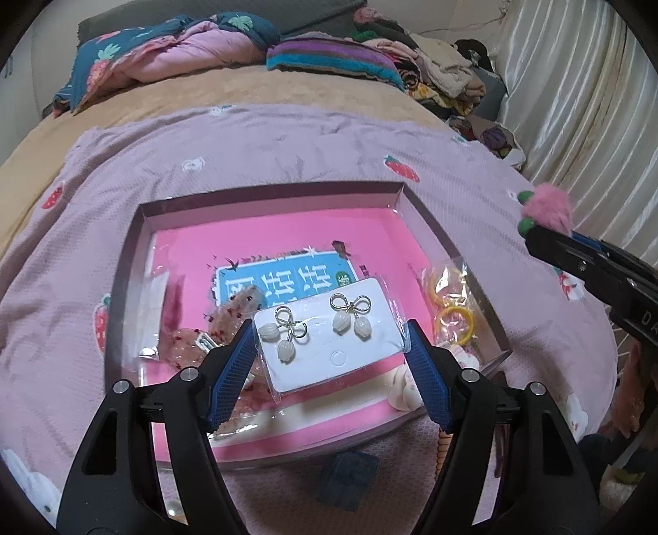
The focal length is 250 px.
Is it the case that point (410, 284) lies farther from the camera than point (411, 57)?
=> No.
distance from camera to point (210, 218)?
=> 0.241 m.
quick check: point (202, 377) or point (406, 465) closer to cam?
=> Point (202, 377).
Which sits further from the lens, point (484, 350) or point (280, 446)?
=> Point (484, 350).
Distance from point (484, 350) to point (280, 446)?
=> 0.190 m.
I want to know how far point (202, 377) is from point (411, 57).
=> 1.763 m.
